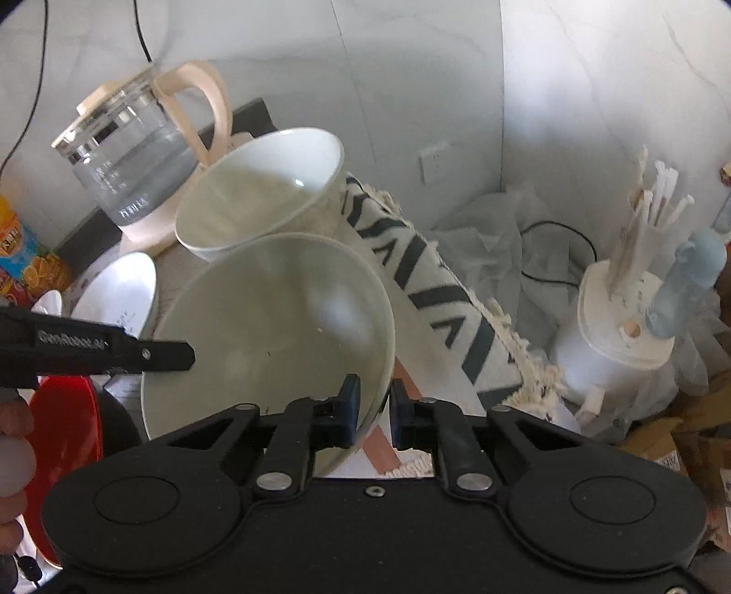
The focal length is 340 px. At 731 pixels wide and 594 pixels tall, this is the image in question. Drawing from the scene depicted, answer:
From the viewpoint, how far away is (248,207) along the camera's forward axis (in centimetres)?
31.8

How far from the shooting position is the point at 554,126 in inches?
25.16

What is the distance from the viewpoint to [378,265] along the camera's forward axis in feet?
0.879

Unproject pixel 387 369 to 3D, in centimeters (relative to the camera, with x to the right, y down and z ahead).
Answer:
(0.5, 2.6, 12.9)

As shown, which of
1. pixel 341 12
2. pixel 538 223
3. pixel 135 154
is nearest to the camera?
pixel 135 154

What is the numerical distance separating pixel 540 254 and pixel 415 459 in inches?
31.20

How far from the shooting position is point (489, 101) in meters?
0.715

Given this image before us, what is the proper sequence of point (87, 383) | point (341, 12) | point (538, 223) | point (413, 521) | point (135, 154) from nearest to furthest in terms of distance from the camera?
point (413, 521) → point (87, 383) → point (135, 154) → point (341, 12) → point (538, 223)

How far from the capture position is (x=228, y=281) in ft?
0.629

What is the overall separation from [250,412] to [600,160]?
31.45 inches

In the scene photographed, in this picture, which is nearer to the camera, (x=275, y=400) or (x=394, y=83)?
(x=275, y=400)

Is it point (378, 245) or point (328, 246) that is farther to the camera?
point (378, 245)

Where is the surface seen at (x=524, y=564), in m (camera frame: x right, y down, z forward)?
(0.022, 0.038, 0.035)

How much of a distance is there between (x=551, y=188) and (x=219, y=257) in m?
0.860

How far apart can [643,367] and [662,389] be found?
191 mm

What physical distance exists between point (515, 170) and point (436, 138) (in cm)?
29.0

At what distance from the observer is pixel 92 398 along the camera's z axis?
164 millimetres

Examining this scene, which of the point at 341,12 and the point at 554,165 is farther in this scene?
the point at 554,165

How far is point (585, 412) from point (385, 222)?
0.532 metres

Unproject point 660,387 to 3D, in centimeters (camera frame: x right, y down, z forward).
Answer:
(58.9, 17.6, 50.1)

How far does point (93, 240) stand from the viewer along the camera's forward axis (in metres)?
0.424

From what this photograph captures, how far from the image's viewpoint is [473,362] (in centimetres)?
21.3

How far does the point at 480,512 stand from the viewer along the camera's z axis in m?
0.048
